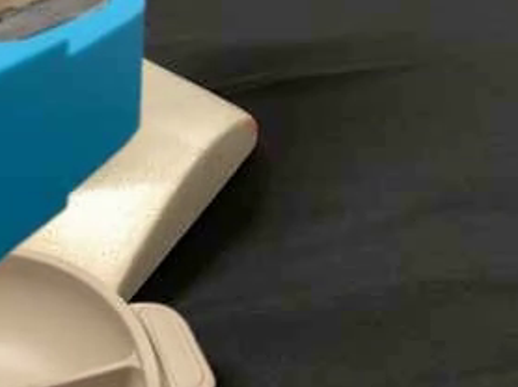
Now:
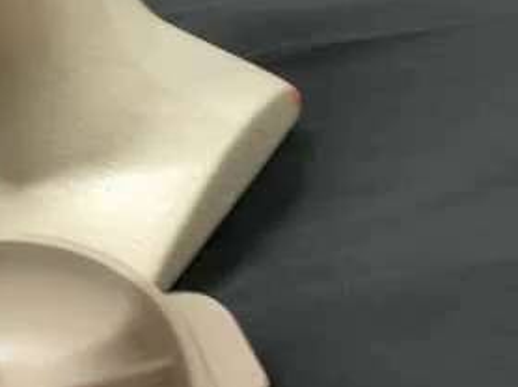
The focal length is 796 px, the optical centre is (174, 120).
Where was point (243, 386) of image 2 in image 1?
[192, 386]
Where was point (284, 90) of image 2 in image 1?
[242, 120]
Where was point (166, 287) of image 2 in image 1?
[129, 296]
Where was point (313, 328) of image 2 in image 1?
[262, 337]
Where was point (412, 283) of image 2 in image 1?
[353, 298]
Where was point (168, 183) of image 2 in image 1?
[133, 201]
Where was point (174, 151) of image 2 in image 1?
[139, 173]
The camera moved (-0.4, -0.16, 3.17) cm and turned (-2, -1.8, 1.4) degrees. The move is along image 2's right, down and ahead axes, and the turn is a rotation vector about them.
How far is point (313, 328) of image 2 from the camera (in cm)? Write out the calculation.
In image 1: (262, 337)
Lens distortion: small
With the camera's turn undone = (262, 337) rotated by (2, 1.8, -1.4) degrees = (291, 306)
Shift in x = 291 − 313 = -22 px
Pixels from centre = 291 − 174 = 117 px
Depth = (focal length × move right − pixels from centre × move ahead) ÷ shift = (796 × (-0.4) − 117 × 3.17) ÷ (-22) = (-318.4 − 370.89) ÷ (-22) = -689.29 ÷ (-22) = 31.3 cm
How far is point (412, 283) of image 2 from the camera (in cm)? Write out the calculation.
In image 1: (353, 298)
Lens distortion: small
With the camera's turn undone = (353, 298) rotated by (2, 1.8, -1.4) degrees = (382, 266)
Shift in x = 382 − 412 = -30 px
Pixels from centre = 382 − 174 = 208 px
Depth = (focal length × move right − pixels from centre × move ahead) ÷ shift = (796 × (-0.4) − 208 × 3.17) ÷ (-30) = (-318.4 − 659.36) ÷ (-30) = -977.76 ÷ (-30) = 32.6 cm
